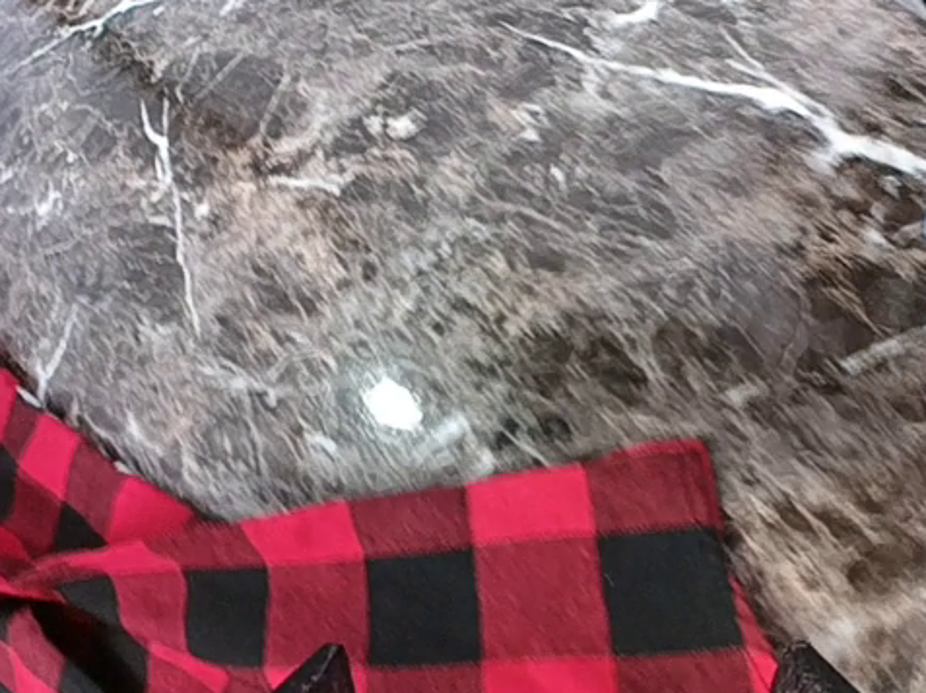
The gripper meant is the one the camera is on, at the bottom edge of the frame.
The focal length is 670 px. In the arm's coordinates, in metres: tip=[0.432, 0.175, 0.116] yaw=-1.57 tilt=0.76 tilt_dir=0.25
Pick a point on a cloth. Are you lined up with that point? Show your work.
Cloth: pixel (554, 643)
Spot straight below the gripper: (639, 609)
Offset right in the picture ≈ -0.025 m
Offset up in the picture ≈ -0.011 m
Picture right, in the arm's axes = (cos(yaw), sin(yaw)) = (cos(-1.57), sin(-1.57)) = (0.001, -1.000)
Picture up, in the arm's axes = (-sin(yaw), cos(yaw)) = (1.000, 0.001)
Move = offset right × picture right + offset up × picture up = -0.025 × (0.001, -1.000) + (-0.011) × (1.000, 0.001) = (-0.011, 0.025) m
New position = tip + move = (0.432, 0.175) + (-0.011, 0.025) = (0.421, 0.200) m
Length of the move = √((-0.011)² + 0.025²) = 0.027 m
Lined up (within 0.02 m)? 0.027 ≥ 0.02, so no
